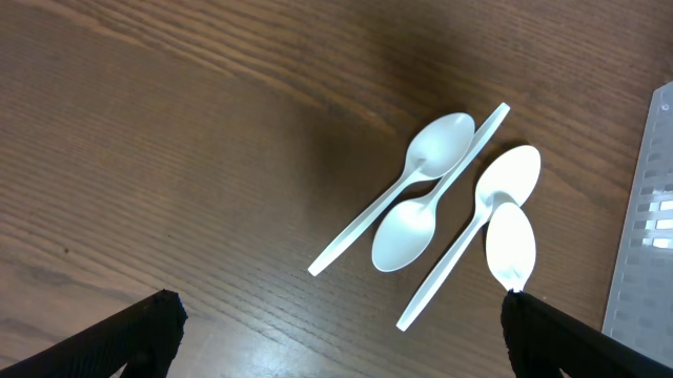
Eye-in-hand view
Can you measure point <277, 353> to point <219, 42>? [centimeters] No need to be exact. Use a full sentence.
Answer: The segment joining point <277, 353> and point <219, 42> has a length of 25 cm.
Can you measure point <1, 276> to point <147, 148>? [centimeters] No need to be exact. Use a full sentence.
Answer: The segment joining point <1, 276> and point <147, 148> has a length of 14 cm.
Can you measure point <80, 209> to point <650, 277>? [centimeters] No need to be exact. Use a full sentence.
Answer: The segment joining point <80, 209> and point <650, 277> has a length of 42 cm.
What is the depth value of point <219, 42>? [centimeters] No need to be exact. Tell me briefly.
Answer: Along the camera's viewing axis, point <219, 42> is 28 cm out.
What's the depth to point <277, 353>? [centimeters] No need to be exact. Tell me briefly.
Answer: Judging by eye, point <277, 353> is 25 cm from the camera.
